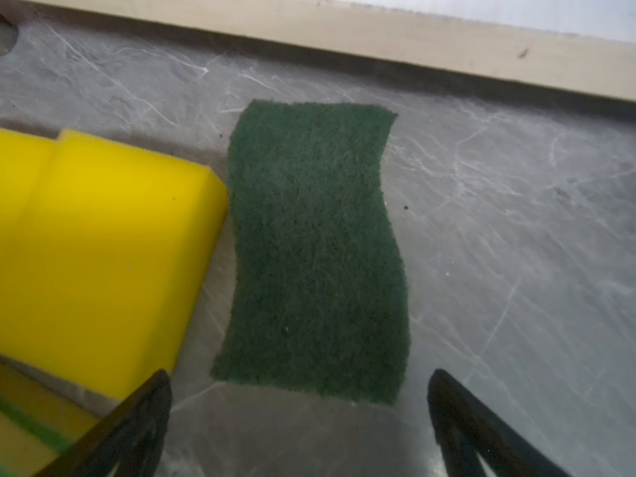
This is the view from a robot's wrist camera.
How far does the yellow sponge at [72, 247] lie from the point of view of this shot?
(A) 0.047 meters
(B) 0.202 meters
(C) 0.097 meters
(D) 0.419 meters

(C) 0.097 meters

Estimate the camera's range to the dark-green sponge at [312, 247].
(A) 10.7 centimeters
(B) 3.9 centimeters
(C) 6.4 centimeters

(A) 10.7 centimeters

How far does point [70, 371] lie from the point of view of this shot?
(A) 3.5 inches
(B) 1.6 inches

(A) 3.5 inches

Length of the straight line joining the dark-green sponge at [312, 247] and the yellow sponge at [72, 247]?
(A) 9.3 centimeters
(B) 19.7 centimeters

(A) 9.3 centimeters

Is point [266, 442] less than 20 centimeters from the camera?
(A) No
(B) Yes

(B) Yes

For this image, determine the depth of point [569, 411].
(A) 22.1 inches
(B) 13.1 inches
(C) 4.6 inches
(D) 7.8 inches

(C) 4.6 inches

